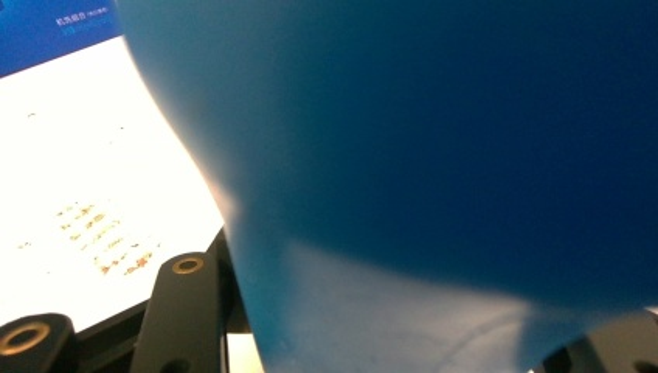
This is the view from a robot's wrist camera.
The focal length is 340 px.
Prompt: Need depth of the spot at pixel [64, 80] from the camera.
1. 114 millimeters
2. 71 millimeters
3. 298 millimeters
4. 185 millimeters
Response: 3

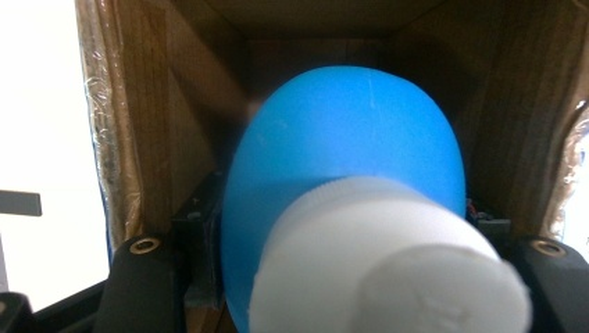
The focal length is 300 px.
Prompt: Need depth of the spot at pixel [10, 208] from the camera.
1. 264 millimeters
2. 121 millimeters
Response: 1

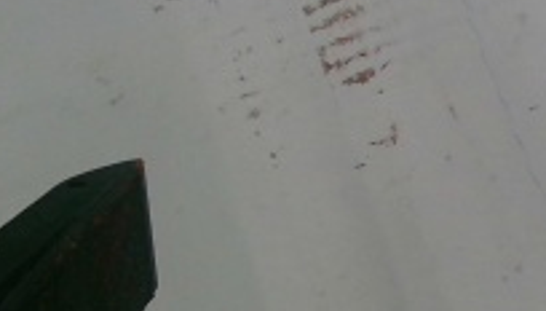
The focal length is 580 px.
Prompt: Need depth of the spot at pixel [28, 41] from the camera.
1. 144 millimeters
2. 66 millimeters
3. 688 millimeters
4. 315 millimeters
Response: 4

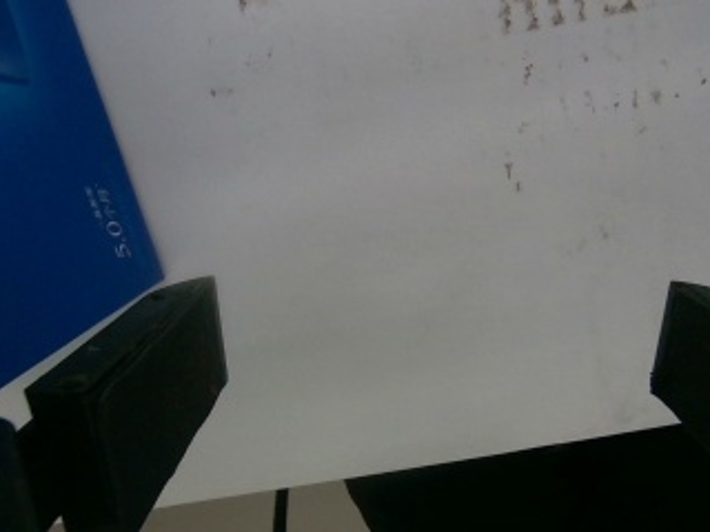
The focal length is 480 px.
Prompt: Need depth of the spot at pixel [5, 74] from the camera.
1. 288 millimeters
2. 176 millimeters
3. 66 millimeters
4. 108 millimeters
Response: 2

